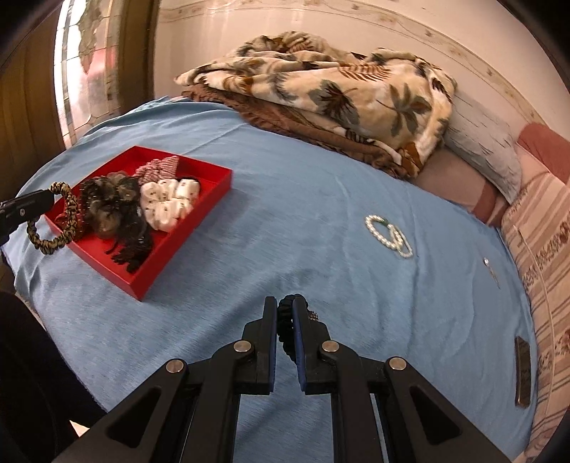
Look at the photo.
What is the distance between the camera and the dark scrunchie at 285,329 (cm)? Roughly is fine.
11

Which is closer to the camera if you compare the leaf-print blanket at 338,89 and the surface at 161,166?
surface at 161,166

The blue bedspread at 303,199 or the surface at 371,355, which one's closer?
surface at 371,355

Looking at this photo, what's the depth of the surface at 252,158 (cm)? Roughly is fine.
43

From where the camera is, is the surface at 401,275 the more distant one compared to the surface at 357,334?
yes

